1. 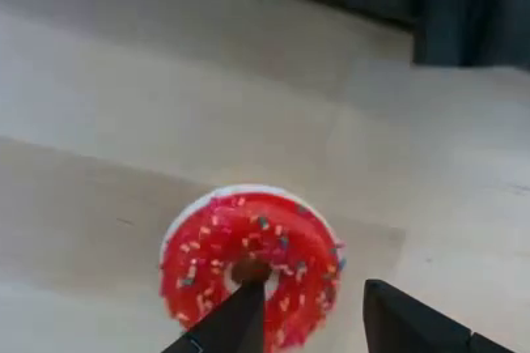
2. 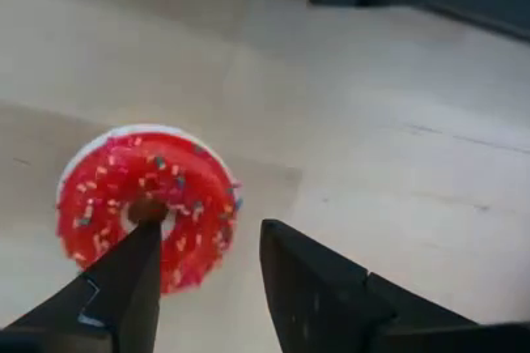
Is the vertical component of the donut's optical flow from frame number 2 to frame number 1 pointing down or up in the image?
down
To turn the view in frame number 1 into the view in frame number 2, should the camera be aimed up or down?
down
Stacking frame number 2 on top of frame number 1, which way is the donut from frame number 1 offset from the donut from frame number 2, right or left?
right
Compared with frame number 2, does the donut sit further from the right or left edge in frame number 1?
left
